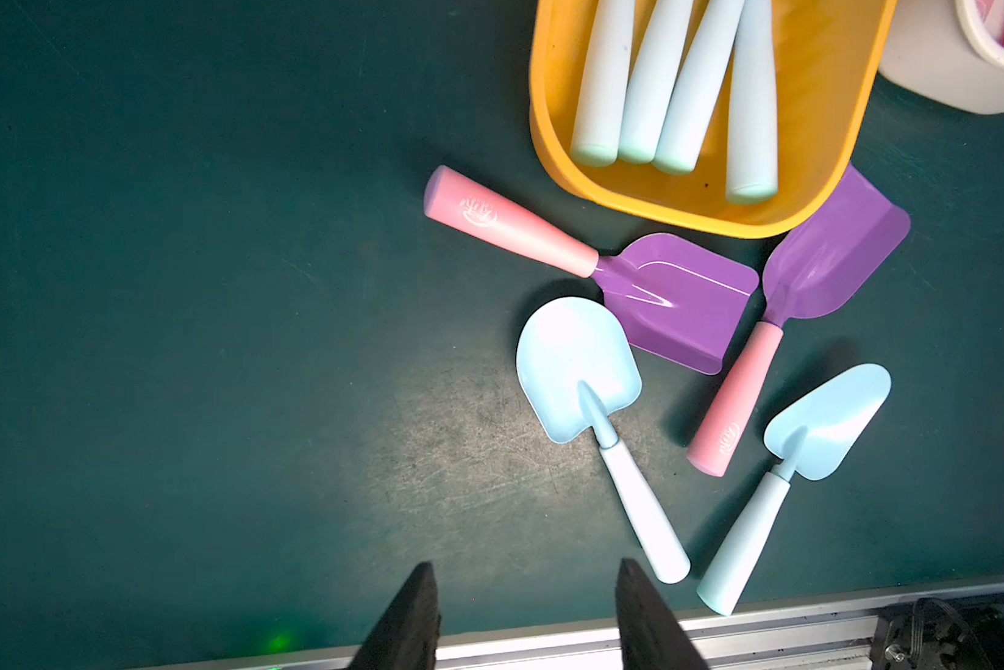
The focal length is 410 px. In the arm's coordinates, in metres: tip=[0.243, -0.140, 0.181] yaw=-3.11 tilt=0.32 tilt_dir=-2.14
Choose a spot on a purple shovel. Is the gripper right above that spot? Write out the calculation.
Purple shovel: at (833, 251)
Going straight down, the gripper lands at: (479, 350)
Error right in the picture ≈ 0.242 m
Error up in the picture ≈ 0.054 m
Picture right, in the arm's axes = (cos(yaw), sin(yaw)) = (cos(-3.11), sin(-3.11)) = (-1.000, -0.032)
Picture up, in the arm's axes = (-sin(yaw), cos(yaw)) = (0.032, -1.000)
Move = error right × picture right + error up × picture up = 0.242 × (-1.000, -0.032) + 0.054 × (0.032, -1.000) = (-0.240, -0.062) m
New position = tip + move = (0.243, -0.140) + (-0.240, -0.062) = (0.003, -0.202) m
Distance to move = √((-0.240)² + (-0.062)²) = 0.248 m
Lined up (within 0.02 m)? 0.248 ≥ 0.02, so no
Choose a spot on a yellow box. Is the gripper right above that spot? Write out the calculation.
Yellow box: at (833, 7)
Going straight down, the gripper lands at: (479, 350)
Error right in the picture ≈ 0.187 m
Error up in the picture ≈ 0.175 m
Picture right, in the arm's axes = (cos(yaw), sin(yaw)) = (cos(-3.11), sin(-3.11)) = (-1.000, -0.032)
Picture up, in the arm's axes = (-sin(yaw), cos(yaw)) = (0.032, -1.000)
Move = error right × picture right + error up × picture up = 0.187 × (-1.000, -0.032) + 0.175 × (0.032, -1.000) = (-0.181, -0.181) m
New position = tip + move = (0.243, -0.140) + (-0.181, -0.181) = (0.062, -0.321) m
Distance to move = √((-0.181)² + (-0.181)²) = 0.256 m
Lined up (within 0.02 m)? 0.256 ≥ 0.02, so no
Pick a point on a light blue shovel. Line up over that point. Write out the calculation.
Light blue shovel: at (576, 366)
Going straight down, the gripper lands at: (479, 350)
Error right in the picture ≈ 0.062 m
Error up in the picture ≈ -0.011 m
Picture right, in the arm's axes = (cos(yaw), sin(yaw)) = (cos(-3.11), sin(-3.11)) = (-1.000, -0.032)
Picture up, in the arm's axes = (-sin(yaw), cos(yaw)) = (0.032, -1.000)
Move = error right × picture right + error up × picture up = 0.062 × (-1.000, -0.032) + (-0.011) × (0.032, -1.000) = (-0.062, 0.009) m
New position = tip + move = (0.243, -0.140) + (-0.062, 0.009) = (0.181, -0.131) m
Distance to move = √((-0.062)² + 0.009²) = 0.063 m
Lined up before moving (within 0.02 m)? 0.063 ≥ 0.02, so no
